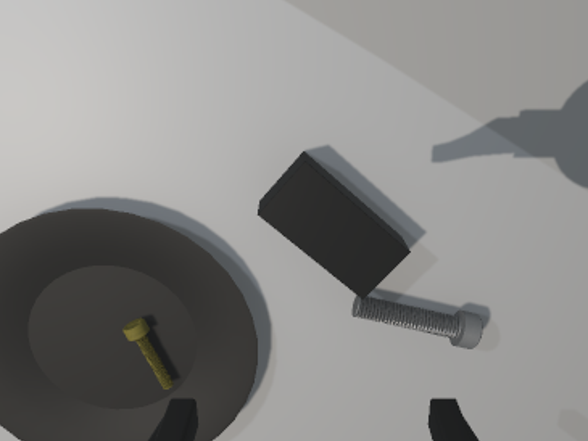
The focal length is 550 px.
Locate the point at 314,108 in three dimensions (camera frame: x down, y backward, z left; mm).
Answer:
(-67, -331, -13)

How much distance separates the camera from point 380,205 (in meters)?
0.35

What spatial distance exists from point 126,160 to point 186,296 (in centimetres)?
9.5

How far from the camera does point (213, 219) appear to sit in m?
0.35

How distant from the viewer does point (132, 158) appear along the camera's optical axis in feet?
1.11

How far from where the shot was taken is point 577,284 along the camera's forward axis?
369 mm

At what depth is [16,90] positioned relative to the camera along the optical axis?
1.070ft

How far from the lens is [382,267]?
13.06 inches

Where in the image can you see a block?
(332, 226)

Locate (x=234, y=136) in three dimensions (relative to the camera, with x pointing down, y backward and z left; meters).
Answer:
(-0.051, -0.335, 0.036)

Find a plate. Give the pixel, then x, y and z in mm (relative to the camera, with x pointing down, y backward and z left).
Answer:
(74, 342), at (83, -374, 149)

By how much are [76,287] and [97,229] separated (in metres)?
0.05

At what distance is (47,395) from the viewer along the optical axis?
0.38 m

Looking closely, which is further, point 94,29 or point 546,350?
point 546,350

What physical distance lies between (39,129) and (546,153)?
31.0cm

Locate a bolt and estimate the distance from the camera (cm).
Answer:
(422, 319), 35.7 cm

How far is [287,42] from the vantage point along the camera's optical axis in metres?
0.32

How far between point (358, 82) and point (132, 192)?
0.15 metres
